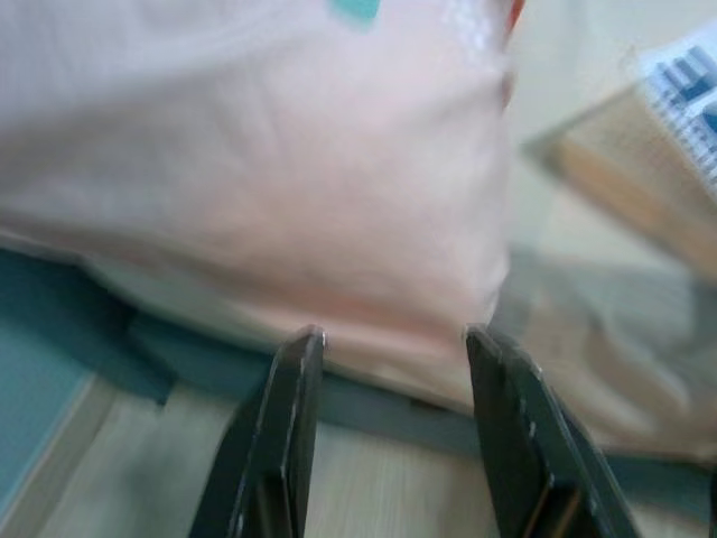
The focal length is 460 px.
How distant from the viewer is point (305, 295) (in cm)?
21.2

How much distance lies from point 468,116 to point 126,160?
137 mm

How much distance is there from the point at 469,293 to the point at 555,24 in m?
0.27

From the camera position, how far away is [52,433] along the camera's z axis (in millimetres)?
544

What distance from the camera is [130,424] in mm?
608

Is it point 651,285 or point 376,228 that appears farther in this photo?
point 651,285

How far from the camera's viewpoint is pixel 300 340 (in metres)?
0.10

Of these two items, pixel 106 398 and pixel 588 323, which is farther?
pixel 106 398

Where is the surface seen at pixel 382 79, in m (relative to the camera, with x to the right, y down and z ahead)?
(0.009, -0.073, 0.171)

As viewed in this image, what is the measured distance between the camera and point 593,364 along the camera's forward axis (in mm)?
260

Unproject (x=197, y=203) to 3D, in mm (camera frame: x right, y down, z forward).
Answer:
(-64, -27, 182)

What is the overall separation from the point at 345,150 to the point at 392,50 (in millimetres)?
43

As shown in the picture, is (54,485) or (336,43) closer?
(336,43)

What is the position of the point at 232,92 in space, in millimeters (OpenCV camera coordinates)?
(-45, -65, 163)

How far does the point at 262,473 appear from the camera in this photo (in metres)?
0.07

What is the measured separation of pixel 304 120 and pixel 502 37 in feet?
0.39

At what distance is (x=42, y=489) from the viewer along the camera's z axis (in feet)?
1.76

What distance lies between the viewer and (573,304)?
0.795ft

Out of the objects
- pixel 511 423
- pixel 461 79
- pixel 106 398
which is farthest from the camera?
pixel 106 398

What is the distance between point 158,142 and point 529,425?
15.9 cm

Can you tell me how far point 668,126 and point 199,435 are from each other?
600 mm

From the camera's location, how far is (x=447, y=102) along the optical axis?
18.0 cm

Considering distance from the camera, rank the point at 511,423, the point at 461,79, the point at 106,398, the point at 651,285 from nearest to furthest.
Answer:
the point at 511,423, the point at 461,79, the point at 651,285, the point at 106,398
